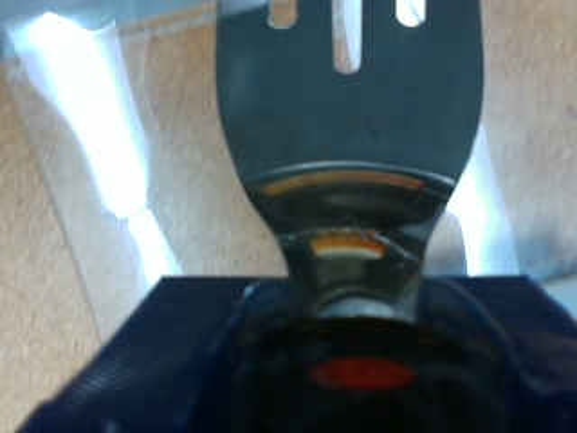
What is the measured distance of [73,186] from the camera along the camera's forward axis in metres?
0.260

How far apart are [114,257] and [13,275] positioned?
0.049 meters

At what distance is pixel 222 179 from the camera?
0.847 feet

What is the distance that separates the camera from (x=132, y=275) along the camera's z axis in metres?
0.263

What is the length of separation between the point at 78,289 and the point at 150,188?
0.060 meters

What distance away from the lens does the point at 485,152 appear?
0.835 ft

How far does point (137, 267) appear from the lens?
26.3 cm

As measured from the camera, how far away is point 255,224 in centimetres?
26.0

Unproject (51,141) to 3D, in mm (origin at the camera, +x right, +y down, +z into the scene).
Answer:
(-115, -34, 258)

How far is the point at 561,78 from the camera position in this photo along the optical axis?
0.251 metres

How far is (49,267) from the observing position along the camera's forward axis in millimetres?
264

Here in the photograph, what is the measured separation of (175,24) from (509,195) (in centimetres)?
17.2

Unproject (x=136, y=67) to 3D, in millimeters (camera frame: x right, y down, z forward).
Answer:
(-74, -68, 255)

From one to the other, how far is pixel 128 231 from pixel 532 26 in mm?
207

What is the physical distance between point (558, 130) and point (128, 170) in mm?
198

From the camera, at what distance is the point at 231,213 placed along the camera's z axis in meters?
0.259

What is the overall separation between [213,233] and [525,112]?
0.154 m

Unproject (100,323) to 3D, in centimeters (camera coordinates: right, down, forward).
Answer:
(-9.5, 5.2, 26.5)
